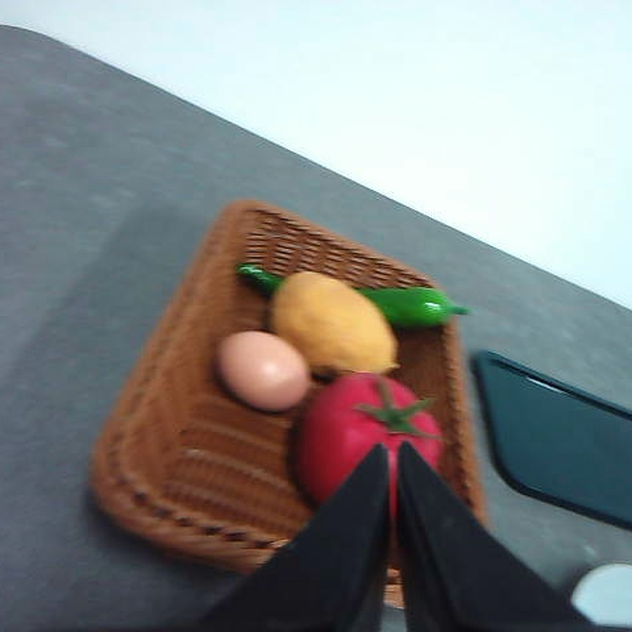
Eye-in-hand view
**In the image, to move the wicker basket at (x=191, y=468) to the pink egg, is the direction down or up?
(a) up
(b) down**
(a)

**In this image, would the pink egg be right or left of the tomato at (x=361, y=411)?
(a) left
(b) right**
(a)

**Given the plate at (x=618, y=593), is the tomato at (x=361, y=411) left or right of it in the image?
(a) left
(b) right**
(a)

**On the screen, to get to the pink egg, which vertical direction does the plate at (x=618, y=593) need to take?
(a) up
(b) down**
(a)

**Vertical direction only, in the image: which way is the plate at (x=618, y=593) from the tomato at (x=361, y=411), up or down?
(a) up
(b) down**
(b)

**Left or right: which way does the plate at (x=618, y=593) travel to reach the wicker basket at (x=191, y=468) in this shot?
(a) right
(b) left**
(b)

